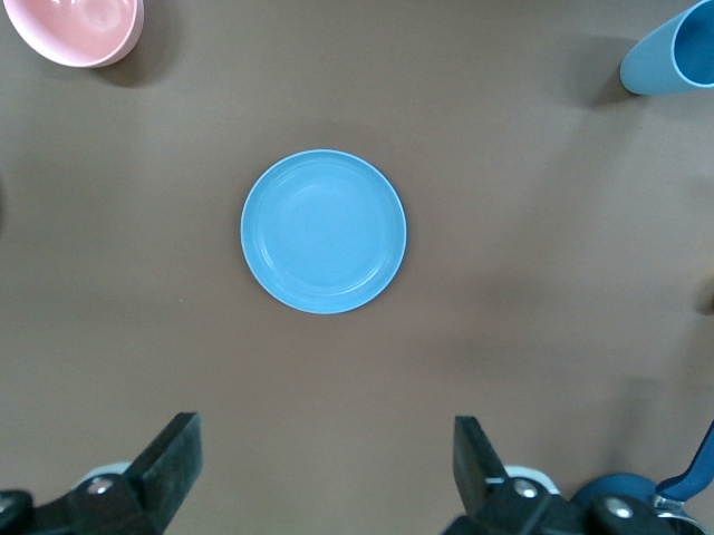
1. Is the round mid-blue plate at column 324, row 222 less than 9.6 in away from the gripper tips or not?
No.
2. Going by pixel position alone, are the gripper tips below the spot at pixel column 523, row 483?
No.
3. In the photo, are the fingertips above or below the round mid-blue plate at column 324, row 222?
Below.
